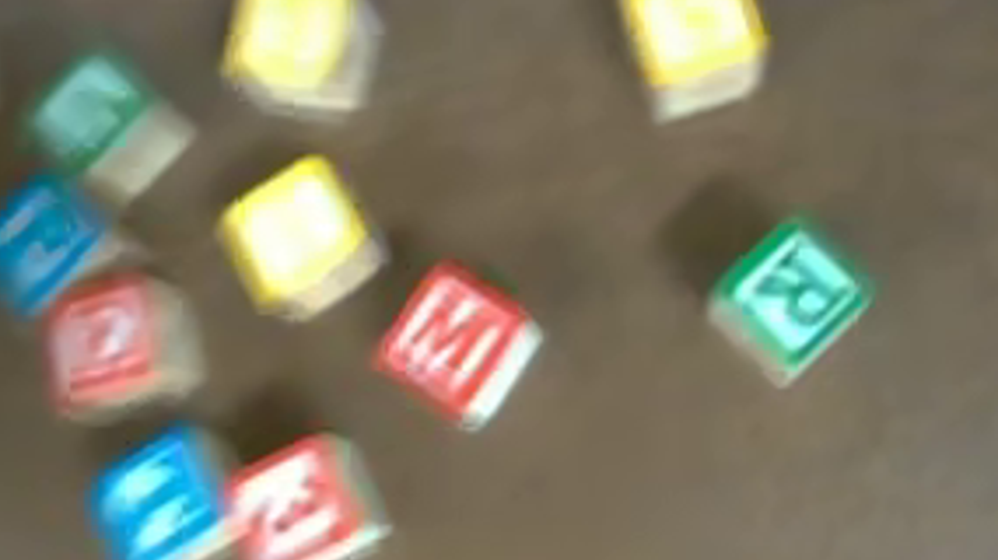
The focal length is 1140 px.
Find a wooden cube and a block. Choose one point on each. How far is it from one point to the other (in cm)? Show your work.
Wooden cube: pixel (313, 523), depth ~ 30.8 cm
Block: pixel (793, 292), depth ~ 29.7 cm
Difference in the image plane ~ 14.2 cm
Depth difference = 30.8 - 29.7 = 1.1 cm
Straight-line distance = sqrt(difference in the image plane**2 + depth difference**2) = sqrt(14.2**2 + 1.1**2) = 14.2 cm
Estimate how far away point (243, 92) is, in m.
0.368
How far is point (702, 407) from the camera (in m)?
0.326
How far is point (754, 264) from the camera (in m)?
0.300
